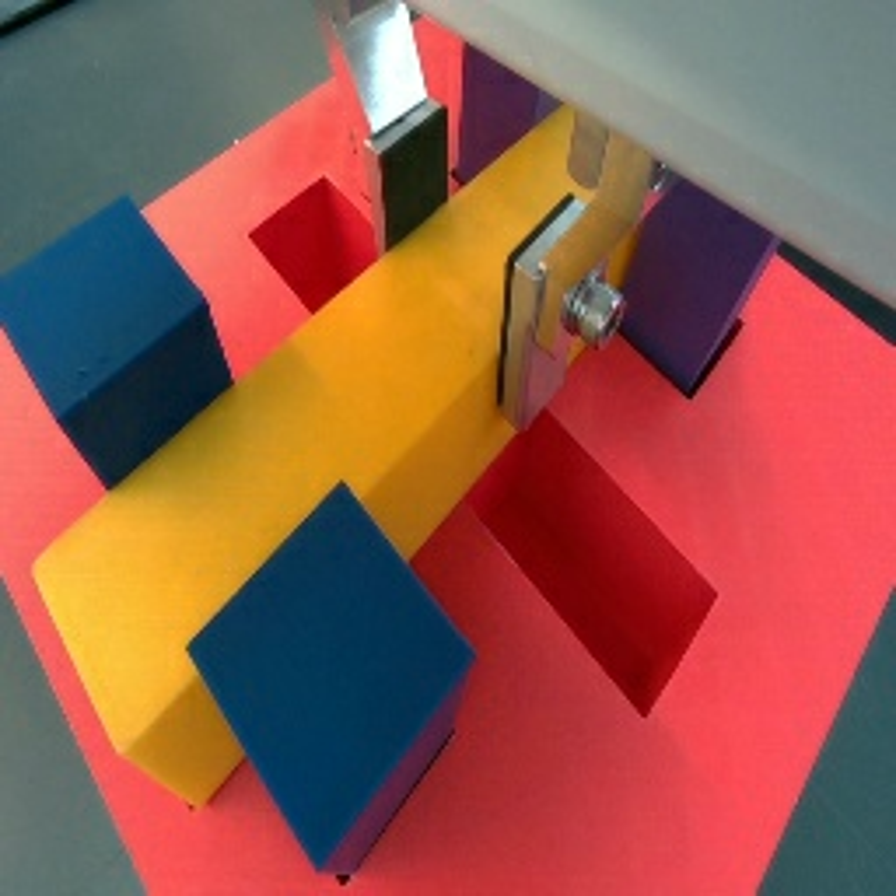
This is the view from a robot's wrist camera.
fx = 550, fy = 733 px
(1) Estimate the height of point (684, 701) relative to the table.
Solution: Its height is 5.0 centimeters.
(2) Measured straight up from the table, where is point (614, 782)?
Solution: It's 5.1 centimeters up.
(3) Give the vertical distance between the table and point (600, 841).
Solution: Its height is 5.1 centimeters.
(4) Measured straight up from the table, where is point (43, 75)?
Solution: It's 0.0 centimeters up.
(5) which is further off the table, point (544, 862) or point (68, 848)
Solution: It's point (544, 862).
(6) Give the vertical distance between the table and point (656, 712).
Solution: Its height is 5.0 centimeters.
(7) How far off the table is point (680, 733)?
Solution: It's 5.0 centimeters up.
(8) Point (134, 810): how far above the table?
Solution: Its height is 5.4 centimeters.
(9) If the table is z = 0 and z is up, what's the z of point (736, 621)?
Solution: Its height is 4.9 centimeters.
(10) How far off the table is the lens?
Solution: The camera is at 18.6 centimeters.
